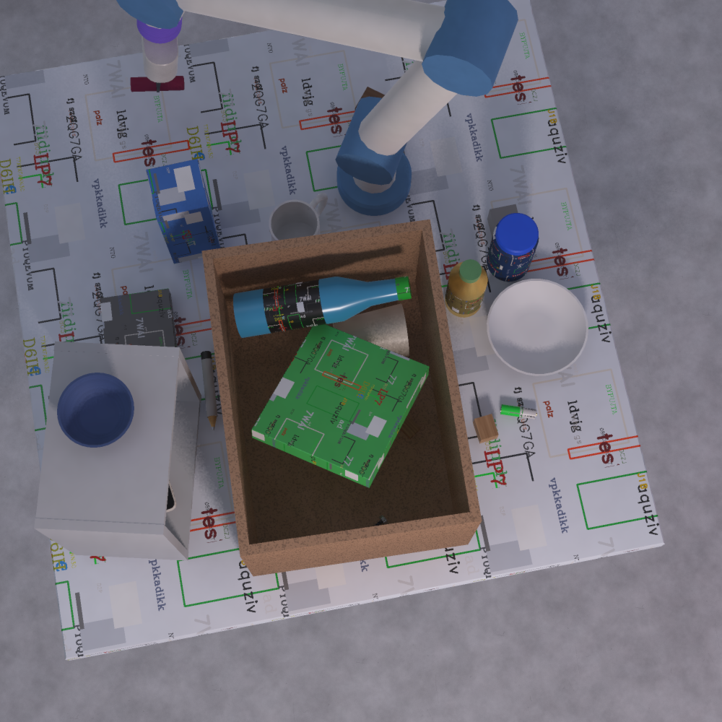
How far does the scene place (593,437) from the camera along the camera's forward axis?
196.2cm

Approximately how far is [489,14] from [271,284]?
55.6 centimetres

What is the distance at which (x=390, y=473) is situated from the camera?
1.945 meters

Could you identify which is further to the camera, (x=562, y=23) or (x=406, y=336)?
(x=562, y=23)

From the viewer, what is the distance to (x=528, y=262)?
1961 millimetres

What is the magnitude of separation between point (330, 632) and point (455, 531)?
0.871m

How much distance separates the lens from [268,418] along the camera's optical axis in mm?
1778

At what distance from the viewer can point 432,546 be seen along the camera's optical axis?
188.2 centimetres

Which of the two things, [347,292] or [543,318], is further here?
[543,318]

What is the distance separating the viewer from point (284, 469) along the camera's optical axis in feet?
6.385

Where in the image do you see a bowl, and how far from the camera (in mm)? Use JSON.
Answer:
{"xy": [95, 410], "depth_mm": 1707}

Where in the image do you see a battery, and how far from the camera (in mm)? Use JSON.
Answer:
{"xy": [518, 411], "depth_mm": 1958}

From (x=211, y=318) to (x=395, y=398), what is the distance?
25.8cm

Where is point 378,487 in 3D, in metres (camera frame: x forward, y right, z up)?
(1.940, 0.025, -0.177)

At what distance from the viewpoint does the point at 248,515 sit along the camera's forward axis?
1.769 meters

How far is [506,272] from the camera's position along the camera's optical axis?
1.979 metres

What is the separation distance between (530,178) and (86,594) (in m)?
0.878

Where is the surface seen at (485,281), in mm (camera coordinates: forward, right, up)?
(1918, 172, 110)

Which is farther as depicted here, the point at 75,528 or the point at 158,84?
the point at 158,84
